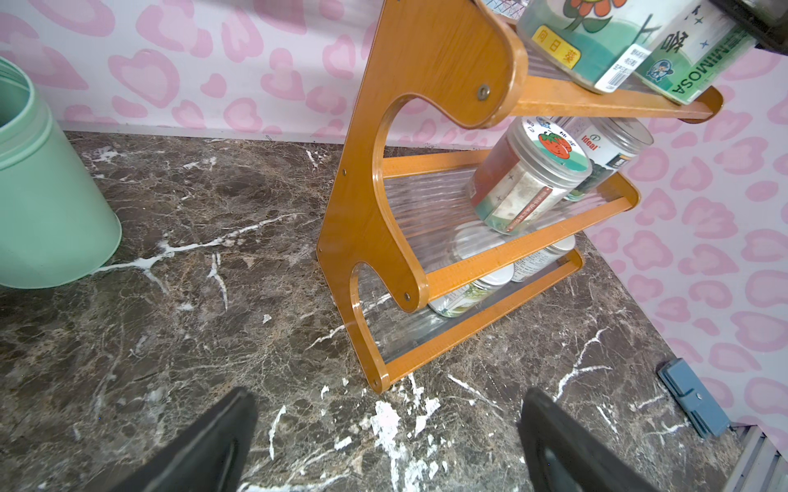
What planar move lines the claw up with the sunflower jar at pixel column 595, row 36, no forward motion, in centimetres?
Right by 12.1 centimeters, up by 11.7 centimeters.
What planar move lines the claw up with the mint-green metal pencil cup, no forward motion, in centimetres?
Left by 27.4 centimeters, up by 0.1 centimeters.
How far does the hand need to go straight ahead to be even with the sunflower jar at pixel column 595, row 36, in centimetres?
12.9 centimeters.
If the gripper moves 30 centimeters in the direction it points, is it still short of the mint-green metal pencil cup, or not? Answer yes or no.
No.
